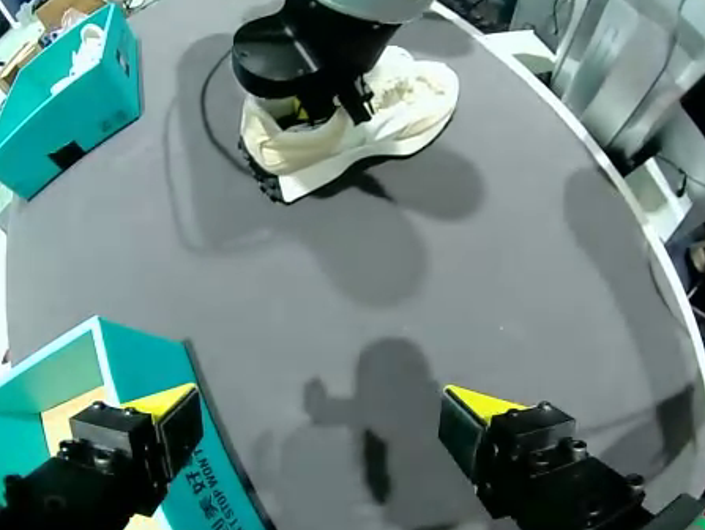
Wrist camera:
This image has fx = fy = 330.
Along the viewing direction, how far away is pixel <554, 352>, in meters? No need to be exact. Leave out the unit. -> 0.31
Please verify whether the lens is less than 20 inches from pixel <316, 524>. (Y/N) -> Y
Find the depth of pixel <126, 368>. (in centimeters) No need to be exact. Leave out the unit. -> 20
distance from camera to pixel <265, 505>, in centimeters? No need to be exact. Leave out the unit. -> 26
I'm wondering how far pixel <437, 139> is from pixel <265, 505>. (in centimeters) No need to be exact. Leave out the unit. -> 47
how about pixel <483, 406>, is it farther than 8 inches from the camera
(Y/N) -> N
